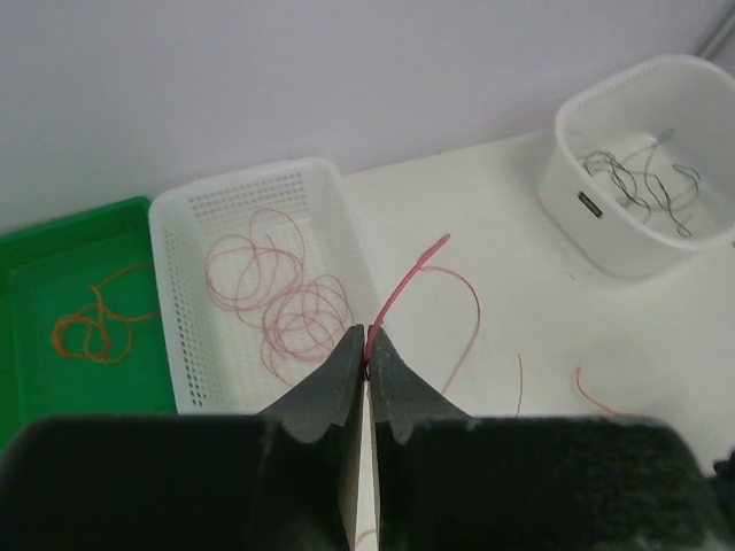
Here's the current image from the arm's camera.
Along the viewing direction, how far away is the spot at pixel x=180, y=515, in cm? That's 2.9 cm.
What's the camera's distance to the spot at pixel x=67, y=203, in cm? Approximately 64.3 cm.
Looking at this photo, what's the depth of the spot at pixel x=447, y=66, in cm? About 62.5 cm from the camera.
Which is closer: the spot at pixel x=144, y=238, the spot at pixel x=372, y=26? It looks like the spot at pixel x=372, y=26 is nearer.
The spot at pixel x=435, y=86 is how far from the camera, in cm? The depth is 65.3 cm.
